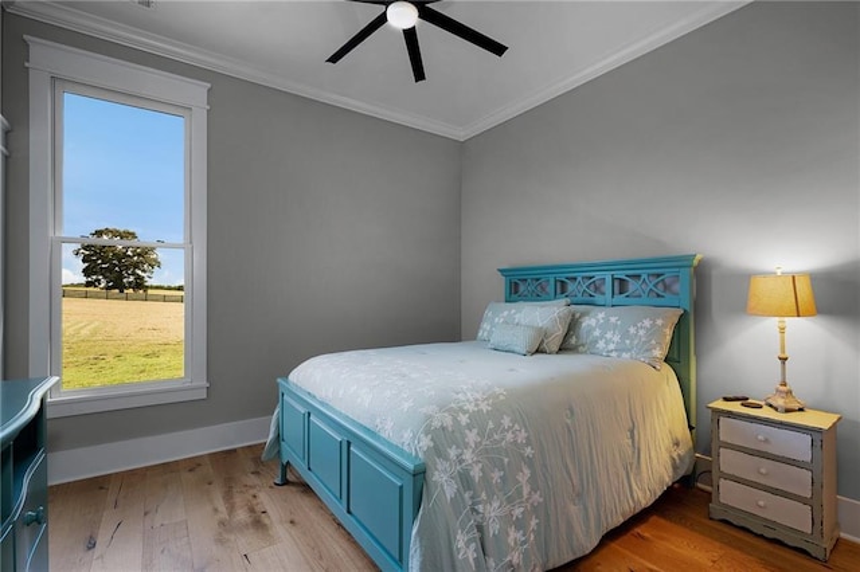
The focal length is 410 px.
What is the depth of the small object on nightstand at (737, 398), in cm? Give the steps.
Endpoints: (721, 398), (749, 398)
Actual size ≈ 15.7 cm
Size in the image = 749 - 721 = 28 px
Depth = focal length · actual size / size in the image = 410 · 15.7 / 28 = 229.9 cm
